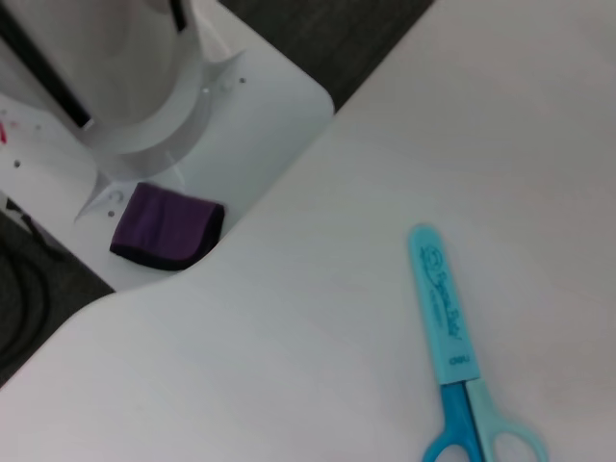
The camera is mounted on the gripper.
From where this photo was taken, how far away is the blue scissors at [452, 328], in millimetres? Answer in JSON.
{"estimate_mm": 252}

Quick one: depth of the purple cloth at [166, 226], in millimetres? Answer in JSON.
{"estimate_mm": 753}

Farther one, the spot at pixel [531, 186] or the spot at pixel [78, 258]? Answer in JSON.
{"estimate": "spot at pixel [78, 258]"}

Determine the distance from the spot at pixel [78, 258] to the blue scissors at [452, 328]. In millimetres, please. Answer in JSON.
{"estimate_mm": 627}

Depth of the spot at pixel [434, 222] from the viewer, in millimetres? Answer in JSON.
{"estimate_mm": 268}

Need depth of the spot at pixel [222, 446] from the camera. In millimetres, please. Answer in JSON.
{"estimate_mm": 241}

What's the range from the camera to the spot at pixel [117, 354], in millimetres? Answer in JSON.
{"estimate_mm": 247}

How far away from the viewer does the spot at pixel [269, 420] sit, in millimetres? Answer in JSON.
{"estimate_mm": 245}

